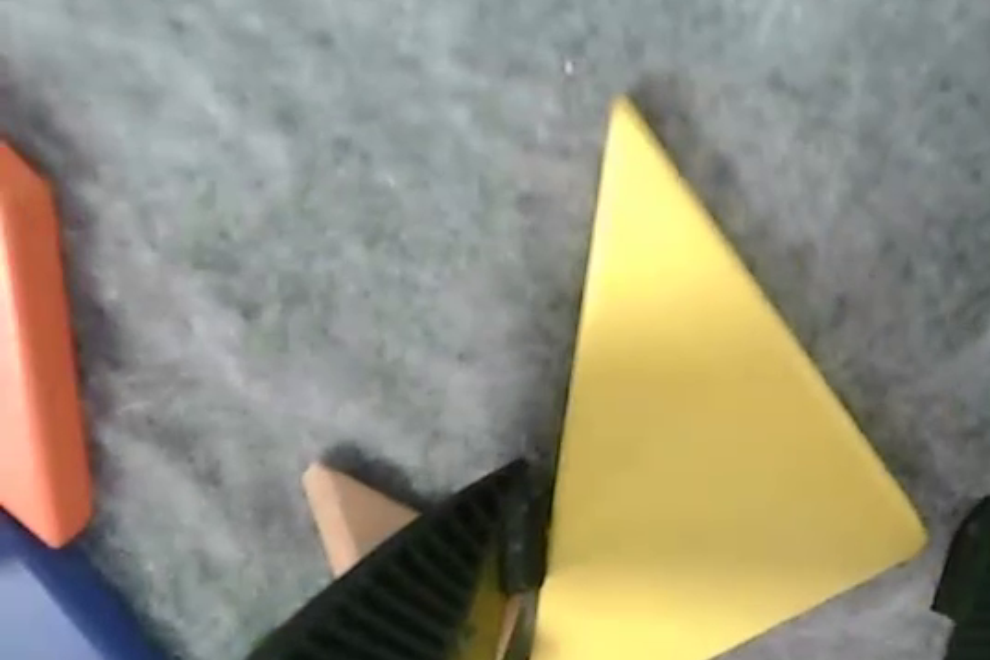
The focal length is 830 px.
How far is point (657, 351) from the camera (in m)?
0.100
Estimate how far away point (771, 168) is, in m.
0.096
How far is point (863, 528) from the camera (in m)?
0.108
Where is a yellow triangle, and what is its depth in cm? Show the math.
Location: (723, 500)
Endpoints: (564, 424), (887, 472)
Size in pixels = sqrt((887 - 564)^2 + (472 - 424)^2) = 327 px
Real size: about 4.2 cm
Depth = focal length * real size / size in pixels = 830 * 4.2 / 327 = 10.7 cm
